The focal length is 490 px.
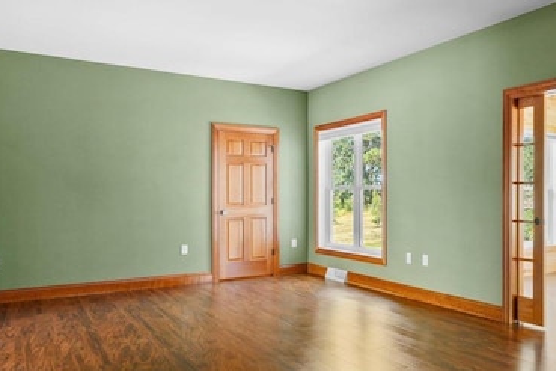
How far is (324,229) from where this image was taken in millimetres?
6994

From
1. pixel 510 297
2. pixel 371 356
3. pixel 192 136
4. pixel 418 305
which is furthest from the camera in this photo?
pixel 192 136

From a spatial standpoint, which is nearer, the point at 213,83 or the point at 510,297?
the point at 510,297

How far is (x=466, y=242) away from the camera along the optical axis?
15.0 feet

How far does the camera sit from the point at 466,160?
4.62 meters

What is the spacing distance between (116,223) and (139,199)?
38cm

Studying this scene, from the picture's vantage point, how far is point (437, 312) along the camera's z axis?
455 centimetres

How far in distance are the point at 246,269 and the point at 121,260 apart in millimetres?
1583

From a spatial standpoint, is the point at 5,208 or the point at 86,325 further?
the point at 5,208

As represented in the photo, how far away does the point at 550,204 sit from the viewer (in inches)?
280

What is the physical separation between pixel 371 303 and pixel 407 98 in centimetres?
228

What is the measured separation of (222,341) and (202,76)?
149 inches

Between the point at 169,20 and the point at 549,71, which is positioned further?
the point at 169,20

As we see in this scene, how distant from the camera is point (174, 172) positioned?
21.0 feet

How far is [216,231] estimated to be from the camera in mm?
6562

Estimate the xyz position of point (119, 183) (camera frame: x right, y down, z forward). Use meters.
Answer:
(-1.82, -0.02, 6.11)

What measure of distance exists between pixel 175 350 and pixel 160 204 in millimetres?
2866

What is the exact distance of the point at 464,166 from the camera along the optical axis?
4.63 m

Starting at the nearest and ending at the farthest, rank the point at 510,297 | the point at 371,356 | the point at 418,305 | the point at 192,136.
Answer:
the point at 371,356, the point at 510,297, the point at 418,305, the point at 192,136

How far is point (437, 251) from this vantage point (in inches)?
194

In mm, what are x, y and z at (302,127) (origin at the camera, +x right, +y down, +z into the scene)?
(374, -841, 7270)

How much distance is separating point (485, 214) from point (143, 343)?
311 cm

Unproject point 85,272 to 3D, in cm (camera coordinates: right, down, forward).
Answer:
(-215, 99, 591)
